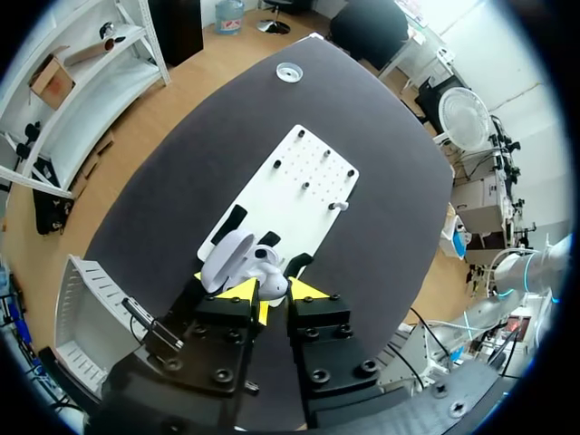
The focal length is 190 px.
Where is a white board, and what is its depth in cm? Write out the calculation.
Position in the image: (286, 208)
Opposite edges: (245, 187), (318, 245)
Apparent span = √((318 - 245)² + (245 - 187)²) = 93 px
Real span ≈ 15.6 cm
Distance from the camera = focal length × real span / apparent span = 190 × 15.6 / 93 = 31.9 cm
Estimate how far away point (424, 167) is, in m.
0.421
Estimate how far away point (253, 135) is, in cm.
32.5
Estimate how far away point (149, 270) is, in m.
0.260
